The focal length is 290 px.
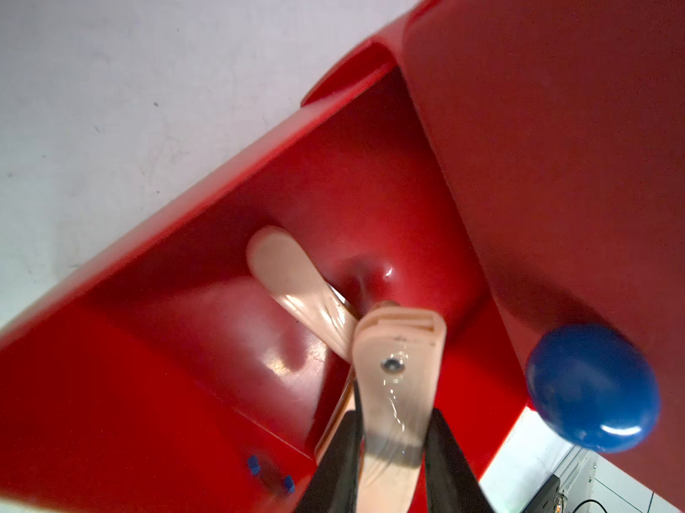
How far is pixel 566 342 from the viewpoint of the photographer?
7.6cm

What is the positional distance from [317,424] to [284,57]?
6.91 inches

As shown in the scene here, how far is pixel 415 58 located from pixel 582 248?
0.188ft

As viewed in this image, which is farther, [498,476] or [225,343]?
[498,476]

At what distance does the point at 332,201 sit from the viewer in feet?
0.468

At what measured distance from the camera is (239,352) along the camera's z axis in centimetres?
14.1

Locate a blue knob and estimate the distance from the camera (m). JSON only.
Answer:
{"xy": [592, 386], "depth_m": 0.068}

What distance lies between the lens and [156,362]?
4.84 inches

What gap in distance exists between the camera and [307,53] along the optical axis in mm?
127

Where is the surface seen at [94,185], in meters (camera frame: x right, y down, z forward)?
(-0.080, -0.022, 0.105)

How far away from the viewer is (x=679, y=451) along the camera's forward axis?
80 mm

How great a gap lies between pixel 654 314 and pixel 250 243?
13.0 cm

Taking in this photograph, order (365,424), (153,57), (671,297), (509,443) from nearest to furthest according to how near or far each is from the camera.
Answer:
(671,297), (365,424), (153,57), (509,443)

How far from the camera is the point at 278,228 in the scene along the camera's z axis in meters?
0.128

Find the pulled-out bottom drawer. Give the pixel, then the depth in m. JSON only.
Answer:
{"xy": [178, 377], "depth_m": 0.128}

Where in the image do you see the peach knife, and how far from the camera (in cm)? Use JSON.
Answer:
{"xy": [397, 377], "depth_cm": 7.1}

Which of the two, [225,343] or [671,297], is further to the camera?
[225,343]

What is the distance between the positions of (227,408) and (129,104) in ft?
0.396

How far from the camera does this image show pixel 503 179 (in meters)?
0.067

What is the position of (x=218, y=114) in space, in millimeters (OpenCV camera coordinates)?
(-46, -51, 117)
